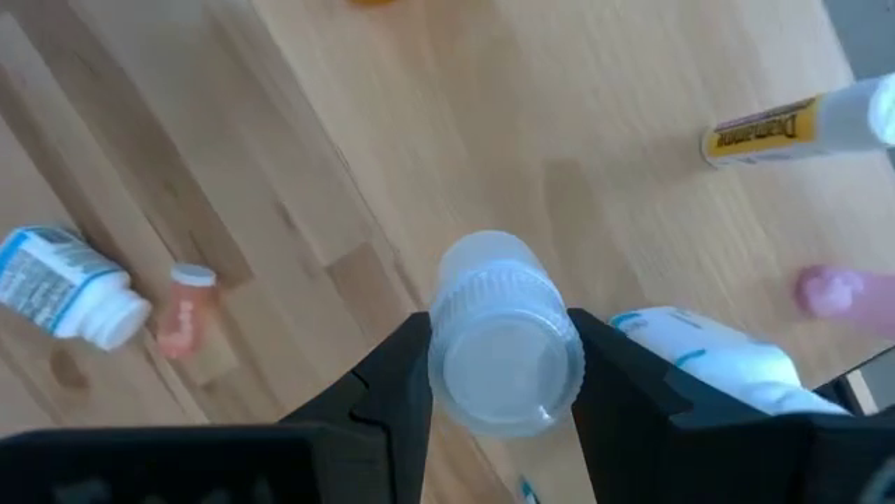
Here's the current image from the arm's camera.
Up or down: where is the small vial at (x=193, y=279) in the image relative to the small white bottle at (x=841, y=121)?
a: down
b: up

a

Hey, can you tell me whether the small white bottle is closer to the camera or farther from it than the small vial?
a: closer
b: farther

a

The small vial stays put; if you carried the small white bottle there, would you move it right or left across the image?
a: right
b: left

b

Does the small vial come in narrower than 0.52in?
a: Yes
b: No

b

